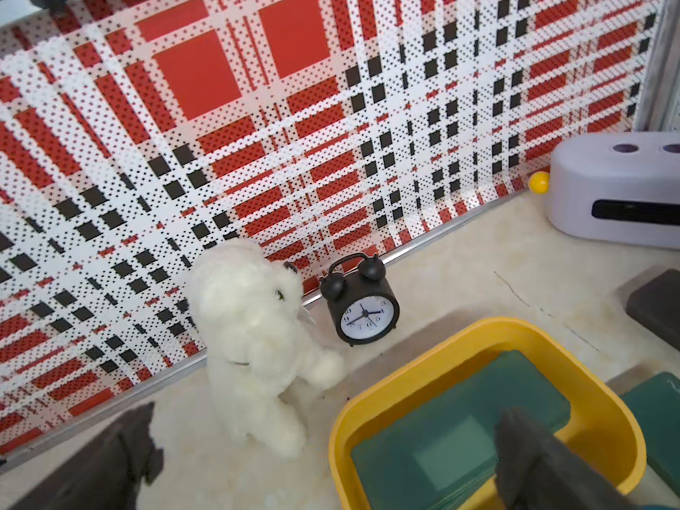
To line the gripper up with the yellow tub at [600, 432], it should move 25.3 cm to the right and 21.6 cm down.
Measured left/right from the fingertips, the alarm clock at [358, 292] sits 4.8 cm to the right.
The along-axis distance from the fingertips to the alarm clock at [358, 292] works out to 29.6 cm.
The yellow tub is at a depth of 32.4 cm.
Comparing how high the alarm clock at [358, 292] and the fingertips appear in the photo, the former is higher.
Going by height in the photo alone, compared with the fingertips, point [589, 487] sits lower.
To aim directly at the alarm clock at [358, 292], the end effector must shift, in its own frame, down.
